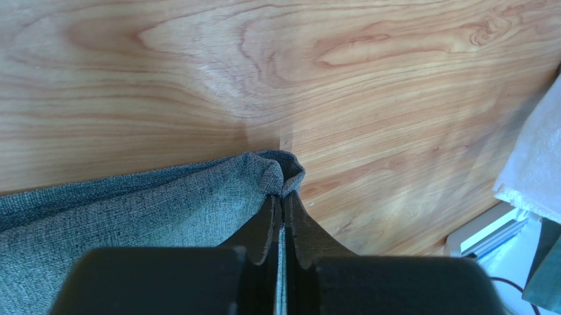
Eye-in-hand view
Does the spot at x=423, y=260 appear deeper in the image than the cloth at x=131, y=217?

nope

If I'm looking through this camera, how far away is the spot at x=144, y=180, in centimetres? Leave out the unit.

13.4

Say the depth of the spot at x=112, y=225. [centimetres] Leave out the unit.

13.0

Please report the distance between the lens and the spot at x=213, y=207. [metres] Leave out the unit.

0.152

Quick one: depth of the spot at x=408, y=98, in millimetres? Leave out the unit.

199

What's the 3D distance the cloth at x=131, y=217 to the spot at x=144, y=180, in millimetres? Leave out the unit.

18

